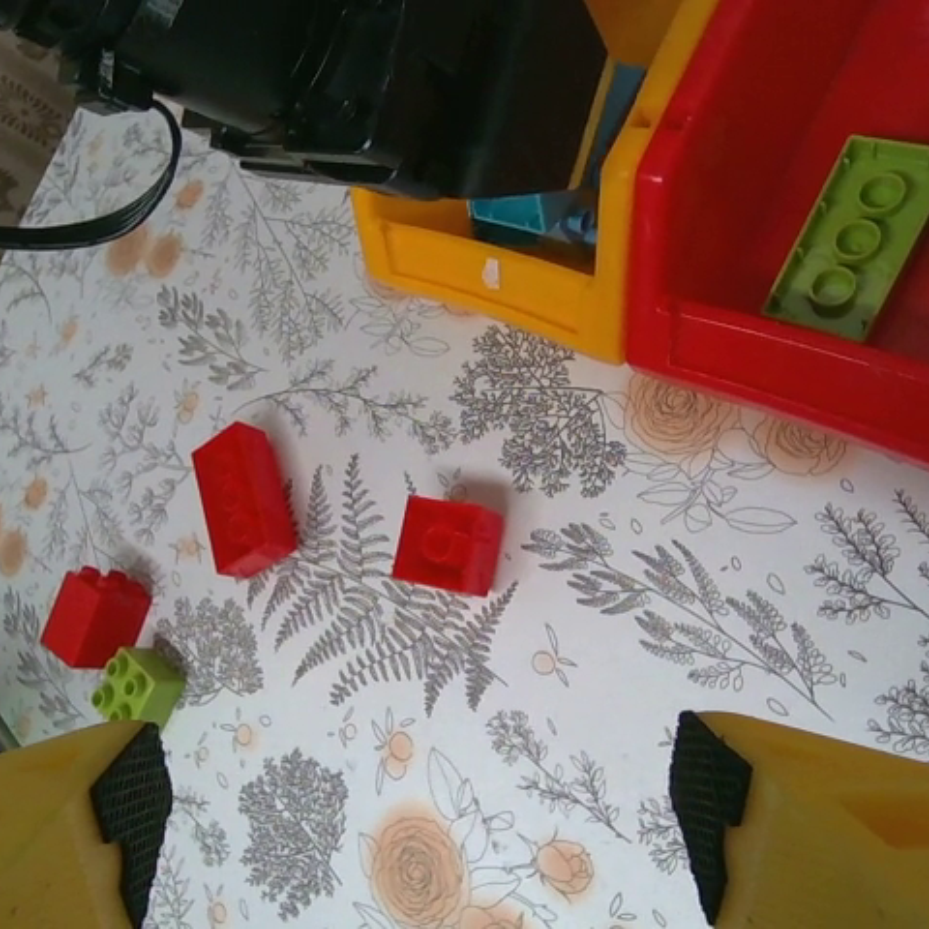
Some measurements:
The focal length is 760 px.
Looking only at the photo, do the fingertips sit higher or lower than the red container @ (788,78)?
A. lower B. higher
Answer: A. lower
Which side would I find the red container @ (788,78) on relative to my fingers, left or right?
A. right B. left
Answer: A. right
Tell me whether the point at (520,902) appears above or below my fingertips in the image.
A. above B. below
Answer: B. below
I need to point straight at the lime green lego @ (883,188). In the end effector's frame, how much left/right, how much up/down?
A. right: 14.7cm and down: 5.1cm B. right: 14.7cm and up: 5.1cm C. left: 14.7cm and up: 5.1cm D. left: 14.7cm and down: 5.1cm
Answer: B. right: 14.7cm and up: 5.1cm
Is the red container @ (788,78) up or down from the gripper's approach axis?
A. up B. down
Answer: A. up
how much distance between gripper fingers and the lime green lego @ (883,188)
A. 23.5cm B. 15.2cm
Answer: A. 23.5cm
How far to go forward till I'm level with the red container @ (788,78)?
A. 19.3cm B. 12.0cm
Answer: A. 19.3cm
